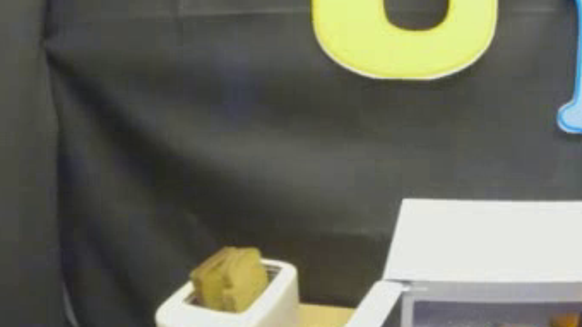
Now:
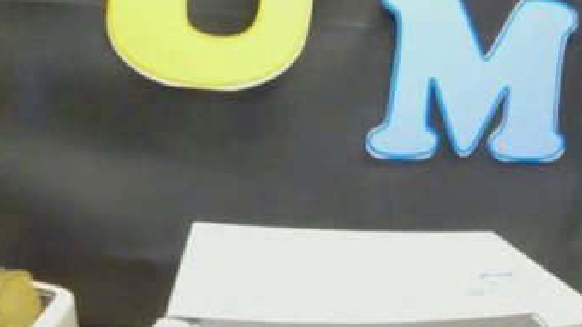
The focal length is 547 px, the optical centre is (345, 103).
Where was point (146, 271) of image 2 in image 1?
[363, 245]
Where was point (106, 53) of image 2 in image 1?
[317, 54]
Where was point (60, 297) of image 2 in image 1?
[285, 271]
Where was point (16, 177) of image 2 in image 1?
[242, 167]
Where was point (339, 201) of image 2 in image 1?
[538, 174]
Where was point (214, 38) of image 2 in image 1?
[413, 33]
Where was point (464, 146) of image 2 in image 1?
out of view
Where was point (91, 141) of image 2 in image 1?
[311, 132]
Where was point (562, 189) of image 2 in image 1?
out of view
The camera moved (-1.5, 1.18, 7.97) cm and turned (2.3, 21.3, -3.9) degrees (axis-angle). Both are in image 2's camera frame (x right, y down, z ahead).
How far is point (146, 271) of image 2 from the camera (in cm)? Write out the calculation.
In image 1: (363, 245)
Lens distortion: too large to triangulate
Depth by eye ≈ 74.6 cm
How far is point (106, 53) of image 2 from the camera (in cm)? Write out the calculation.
In image 1: (317, 54)
Lens distortion: too large to triangulate
Depth by eye ≈ 73.5 cm
